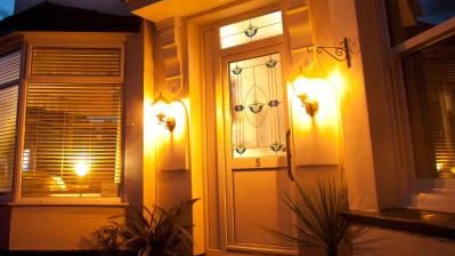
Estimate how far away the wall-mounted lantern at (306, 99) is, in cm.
352.2
